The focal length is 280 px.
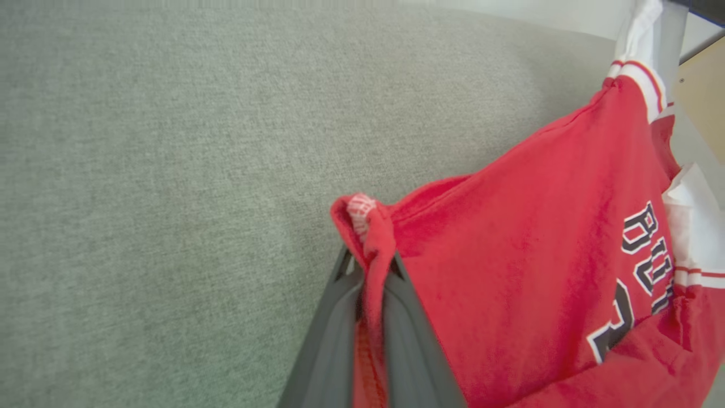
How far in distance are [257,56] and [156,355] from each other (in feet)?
0.521

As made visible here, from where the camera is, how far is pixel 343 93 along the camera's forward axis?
0.169 metres

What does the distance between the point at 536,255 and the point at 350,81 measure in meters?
0.150

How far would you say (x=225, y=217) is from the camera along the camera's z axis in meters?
0.119

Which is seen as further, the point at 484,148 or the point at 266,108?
the point at 484,148

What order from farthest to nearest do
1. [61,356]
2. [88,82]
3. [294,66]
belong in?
1. [294,66]
2. [88,82]
3. [61,356]

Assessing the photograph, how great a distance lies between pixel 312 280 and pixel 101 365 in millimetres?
77

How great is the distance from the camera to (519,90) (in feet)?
0.783

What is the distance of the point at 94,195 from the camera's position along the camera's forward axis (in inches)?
4.19

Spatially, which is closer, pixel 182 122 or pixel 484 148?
pixel 182 122

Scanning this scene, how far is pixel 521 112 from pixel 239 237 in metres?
0.232

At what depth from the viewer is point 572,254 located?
15.6 cm

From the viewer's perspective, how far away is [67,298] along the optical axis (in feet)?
0.302

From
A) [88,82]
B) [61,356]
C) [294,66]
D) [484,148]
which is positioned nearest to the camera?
[61,356]

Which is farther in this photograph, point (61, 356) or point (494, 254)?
point (494, 254)

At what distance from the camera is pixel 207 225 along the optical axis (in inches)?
4.56

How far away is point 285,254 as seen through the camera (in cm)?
12.1

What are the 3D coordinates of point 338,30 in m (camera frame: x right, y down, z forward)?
(-0.018, -0.135, 0.198)

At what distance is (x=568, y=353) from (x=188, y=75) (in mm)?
242

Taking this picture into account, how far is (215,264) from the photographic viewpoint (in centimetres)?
11.1

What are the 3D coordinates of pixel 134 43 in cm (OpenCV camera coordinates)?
(-12.2, -9.2, 14.1)

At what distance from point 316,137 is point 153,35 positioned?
0.108m

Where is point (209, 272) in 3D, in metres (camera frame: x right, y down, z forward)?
(-0.061, 0.022, 0.110)
